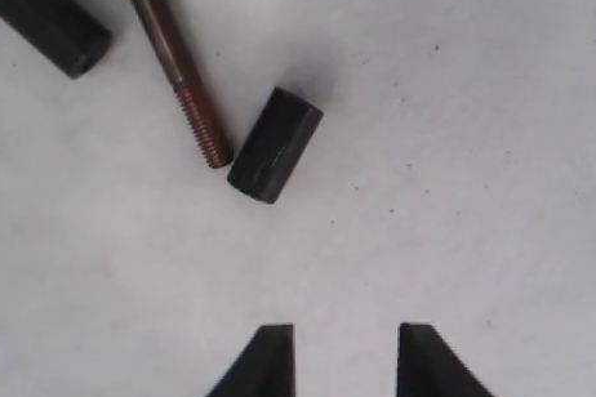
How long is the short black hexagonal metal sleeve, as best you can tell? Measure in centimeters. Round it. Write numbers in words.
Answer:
Three centimetres
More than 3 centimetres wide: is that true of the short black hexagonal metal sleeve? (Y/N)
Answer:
N
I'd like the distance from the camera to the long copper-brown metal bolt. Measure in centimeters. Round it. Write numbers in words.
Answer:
Nineteen centimetres
